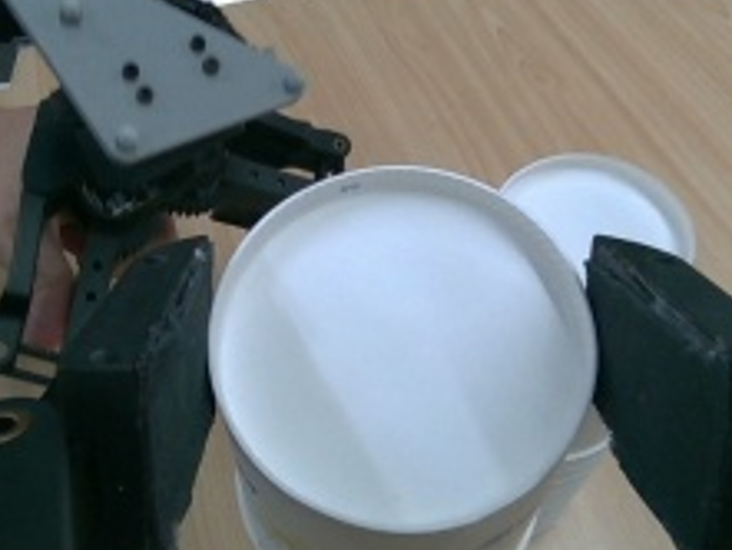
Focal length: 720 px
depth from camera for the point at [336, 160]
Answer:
273 millimeters.
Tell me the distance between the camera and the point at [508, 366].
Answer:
91 millimeters.
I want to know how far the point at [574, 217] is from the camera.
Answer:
205 millimeters.
